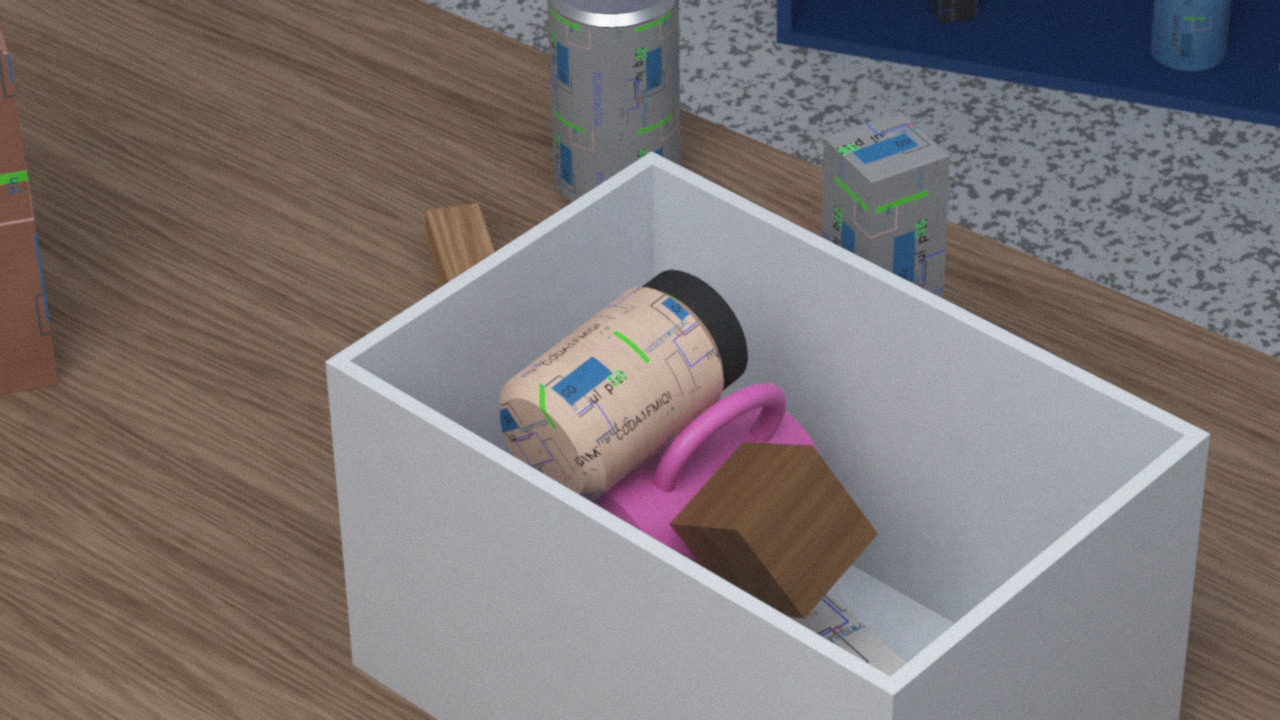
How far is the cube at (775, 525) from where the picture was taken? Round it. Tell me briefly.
About 1.4 meters from the camera.
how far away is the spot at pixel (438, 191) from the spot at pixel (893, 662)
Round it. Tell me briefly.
About 0.5 meters apart.
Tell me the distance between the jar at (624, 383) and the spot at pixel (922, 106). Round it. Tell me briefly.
Around 1.8 meters, point to point.
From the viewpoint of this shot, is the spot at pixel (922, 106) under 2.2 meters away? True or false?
False.
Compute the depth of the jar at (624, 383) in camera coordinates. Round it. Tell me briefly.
Roughly 1.4 meters from the viewpoint.
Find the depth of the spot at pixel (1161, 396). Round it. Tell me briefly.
I'd estimate 1.7 meters.
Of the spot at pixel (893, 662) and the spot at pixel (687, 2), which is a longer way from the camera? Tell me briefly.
The spot at pixel (687, 2) is deeper.
